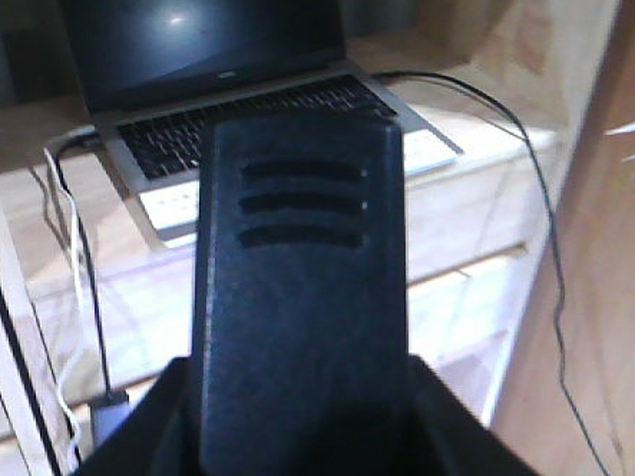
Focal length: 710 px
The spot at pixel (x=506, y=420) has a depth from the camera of 1119 millimetres.
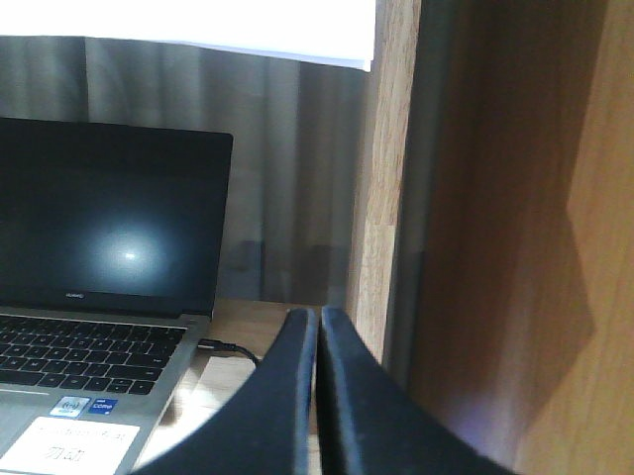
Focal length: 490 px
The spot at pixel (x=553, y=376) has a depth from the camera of 392 millimetres.
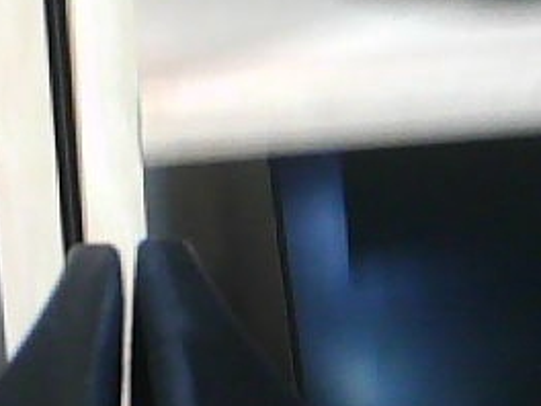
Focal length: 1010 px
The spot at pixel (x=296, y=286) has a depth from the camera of 585 millimetres.
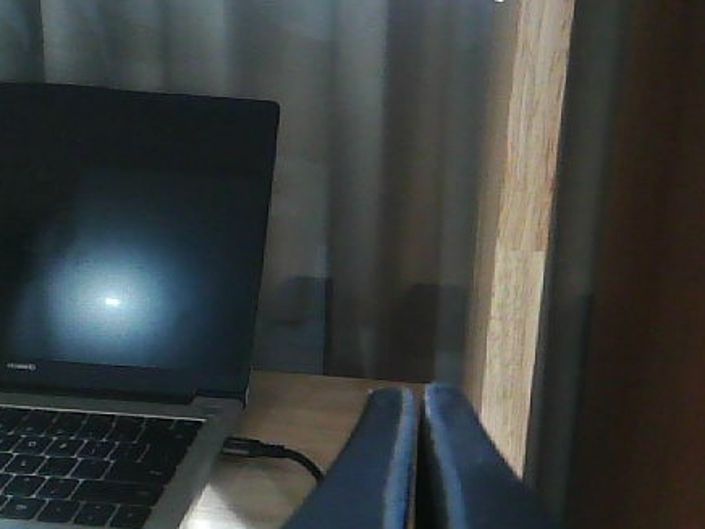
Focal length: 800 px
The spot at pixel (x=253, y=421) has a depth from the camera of 545 millimetres.
